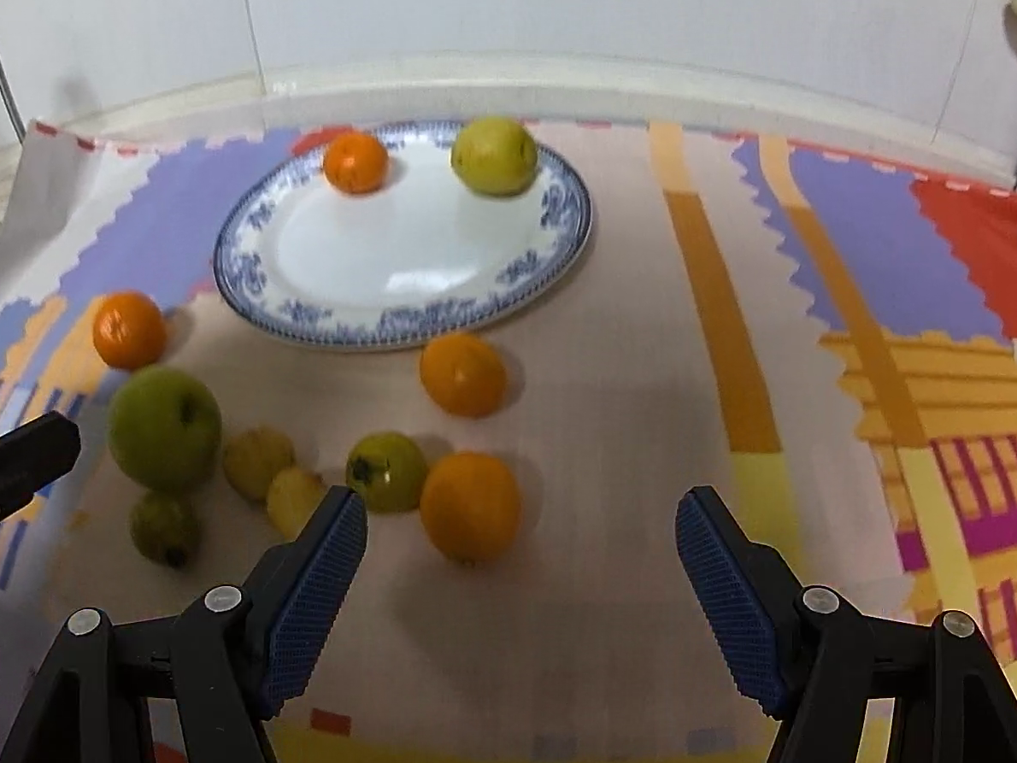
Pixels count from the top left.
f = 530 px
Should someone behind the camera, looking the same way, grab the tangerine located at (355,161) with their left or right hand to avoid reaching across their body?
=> left
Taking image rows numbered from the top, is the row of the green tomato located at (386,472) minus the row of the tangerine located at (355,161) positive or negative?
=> positive
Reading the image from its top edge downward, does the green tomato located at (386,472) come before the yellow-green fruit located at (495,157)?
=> no
